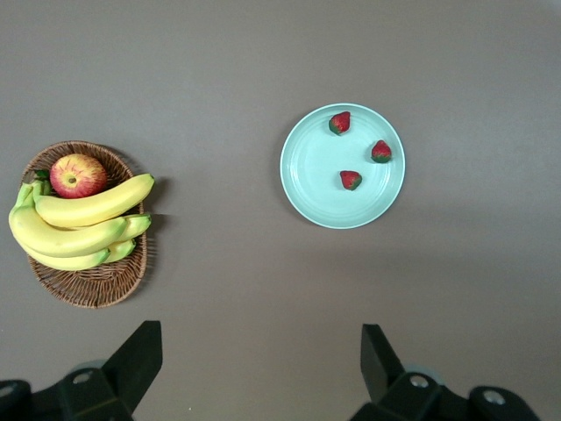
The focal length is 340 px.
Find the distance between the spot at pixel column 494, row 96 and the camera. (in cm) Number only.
54.6
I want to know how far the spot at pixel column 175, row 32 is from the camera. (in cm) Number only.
53.7
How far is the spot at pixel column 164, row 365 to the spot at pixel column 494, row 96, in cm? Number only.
73.6
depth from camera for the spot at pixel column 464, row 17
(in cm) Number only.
53.0
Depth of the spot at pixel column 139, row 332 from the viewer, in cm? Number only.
13.4
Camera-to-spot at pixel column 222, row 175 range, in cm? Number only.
57.0
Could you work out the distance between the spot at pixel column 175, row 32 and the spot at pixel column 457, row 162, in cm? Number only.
50.5
